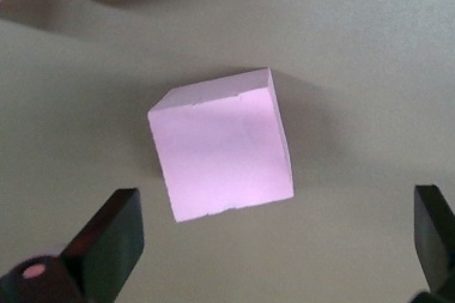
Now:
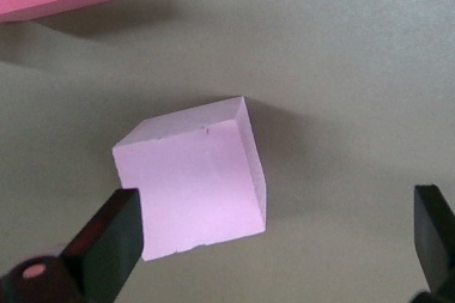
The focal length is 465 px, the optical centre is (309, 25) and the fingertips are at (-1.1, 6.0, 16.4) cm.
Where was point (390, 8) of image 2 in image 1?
out of view
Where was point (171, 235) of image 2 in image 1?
[204, 197]
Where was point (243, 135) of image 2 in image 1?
[273, 104]
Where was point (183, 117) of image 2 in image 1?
[215, 86]
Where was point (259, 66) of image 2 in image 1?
[286, 39]
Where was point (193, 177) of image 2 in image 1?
[225, 142]
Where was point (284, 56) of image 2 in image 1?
[310, 30]
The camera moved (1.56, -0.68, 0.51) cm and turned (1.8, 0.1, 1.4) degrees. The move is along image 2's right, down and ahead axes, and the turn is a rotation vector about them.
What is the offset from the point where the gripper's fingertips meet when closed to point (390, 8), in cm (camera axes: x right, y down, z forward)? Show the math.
Match in image 1: out of view, so can't triangulate
Depth ≈ 28.9 cm
Right of the camera = (x - centre x) * depth / focal length = (390 - 309) * 28.9 / 465 = 5.0 cm
Down from the camera = (y - centre y) * depth / focal length = (8 - 25) * 28.9 / 465 = -1.1 cm
Offset = (right, down, depth) - fingertips = (5.0, -1.1, 28.9) - (-1.1, 6.0, 16.4) = (6.1, -7.1, 12.5) cm
Would the fingertips close on that exact spot? no
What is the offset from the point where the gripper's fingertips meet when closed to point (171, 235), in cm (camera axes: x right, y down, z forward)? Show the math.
Match in image 1: (204, 197)
Lens distortion: small
With the camera's turn undone = (204, 197) rotated by (-1.8, -0.1, -1.4) degrees = (206, 216)
Shift in x = 206 - 171 = 35 px
Pixels from centre = 206 - 309 = -103 px
Depth = (focal length * move right - pixels from centre * move ahead) / shift = (465 * 1.56 - (-103) * 0.51) / 35 = (725.4 - (-52.53)) / 35 = 777.93 / 35 = 22.2 cm
Right of the camera = (x - centre x) * depth / focal length = (171 - 309) * 22.2 / 465 = -6.6 cm
Down from the camera = (y - centre y) * depth / focal length = (235 - 25) * 22.2 / 465 = 10.0 cm
Offset = (right, down, depth) - fingertips = (-6.6, 10.0, 22.2) - (-1.1, 6.0, 16.4) = (-5.5, 4.0, 5.8) cm
Would the fingertips close on that exact spot? no
